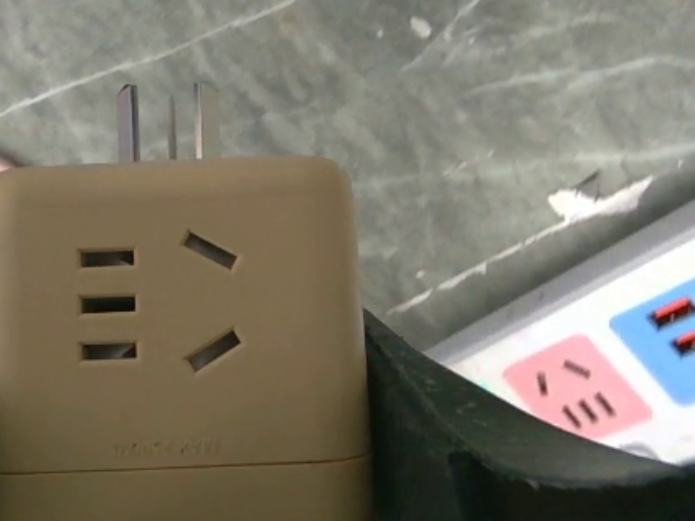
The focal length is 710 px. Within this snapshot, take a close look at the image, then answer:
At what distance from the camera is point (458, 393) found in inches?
3.88

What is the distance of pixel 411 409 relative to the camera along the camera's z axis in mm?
96

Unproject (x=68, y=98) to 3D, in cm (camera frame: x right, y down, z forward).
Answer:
(-14.3, -8.4, 34.6)

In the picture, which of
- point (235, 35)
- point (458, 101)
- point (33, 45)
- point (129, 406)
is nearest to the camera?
point (129, 406)

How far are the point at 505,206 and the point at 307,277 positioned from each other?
179mm

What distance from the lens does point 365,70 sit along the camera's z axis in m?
0.271

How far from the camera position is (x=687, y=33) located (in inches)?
8.80

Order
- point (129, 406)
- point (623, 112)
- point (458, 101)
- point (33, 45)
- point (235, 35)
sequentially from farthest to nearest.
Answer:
point (33, 45), point (235, 35), point (458, 101), point (623, 112), point (129, 406)

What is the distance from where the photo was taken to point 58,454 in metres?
0.094

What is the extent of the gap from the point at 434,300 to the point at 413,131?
71mm

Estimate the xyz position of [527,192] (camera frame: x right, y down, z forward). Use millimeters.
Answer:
(62, -25, 264)

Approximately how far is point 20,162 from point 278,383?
34.3 centimetres

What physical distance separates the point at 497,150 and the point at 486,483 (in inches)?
8.05

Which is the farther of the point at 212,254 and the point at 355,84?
the point at 355,84

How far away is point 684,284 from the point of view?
223 millimetres

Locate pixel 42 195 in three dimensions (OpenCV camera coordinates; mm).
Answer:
(-45, -9, 98)

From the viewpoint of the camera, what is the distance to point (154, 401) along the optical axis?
97 mm

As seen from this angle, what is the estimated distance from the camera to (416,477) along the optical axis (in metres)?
0.094

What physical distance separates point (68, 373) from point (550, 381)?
0.633ft

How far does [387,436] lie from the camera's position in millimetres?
106

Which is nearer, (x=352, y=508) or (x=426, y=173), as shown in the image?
(x=352, y=508)

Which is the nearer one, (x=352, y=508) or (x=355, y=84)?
(x=352, y=508)

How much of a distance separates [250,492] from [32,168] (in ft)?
0.187
